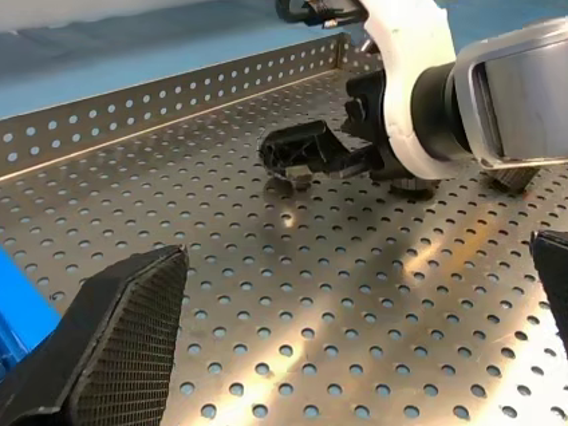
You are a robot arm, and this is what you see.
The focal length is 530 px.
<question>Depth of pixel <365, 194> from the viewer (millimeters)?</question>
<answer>Approximately 359 millimeters</answer>
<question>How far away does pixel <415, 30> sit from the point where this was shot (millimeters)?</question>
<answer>Approximately 261 millimeters</answer>
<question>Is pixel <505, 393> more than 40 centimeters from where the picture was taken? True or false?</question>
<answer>False</answer>
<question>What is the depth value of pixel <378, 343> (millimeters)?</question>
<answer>Approximately 252 millimeters</answer>
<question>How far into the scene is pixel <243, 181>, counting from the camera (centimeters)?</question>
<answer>Approximately 36.1 centimeters</answer>
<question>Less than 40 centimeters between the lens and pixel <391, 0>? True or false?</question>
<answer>True</answer>
